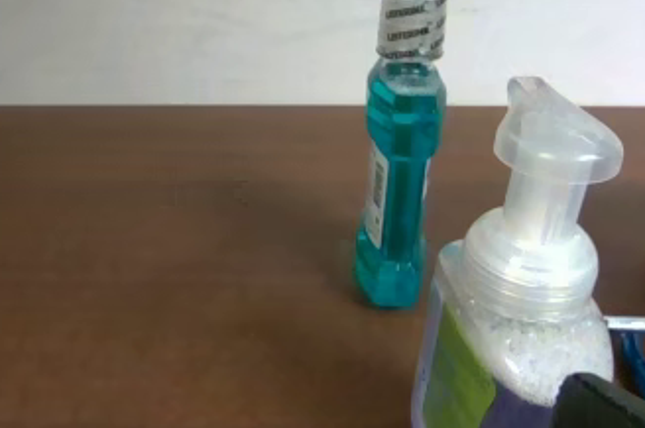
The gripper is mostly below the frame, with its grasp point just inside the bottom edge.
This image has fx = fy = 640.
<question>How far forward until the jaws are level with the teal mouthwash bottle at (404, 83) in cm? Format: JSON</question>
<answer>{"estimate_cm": 23.3}</answer>
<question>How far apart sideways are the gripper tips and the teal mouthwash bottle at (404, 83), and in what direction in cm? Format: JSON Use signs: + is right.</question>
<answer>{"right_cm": 7.3}</answer>
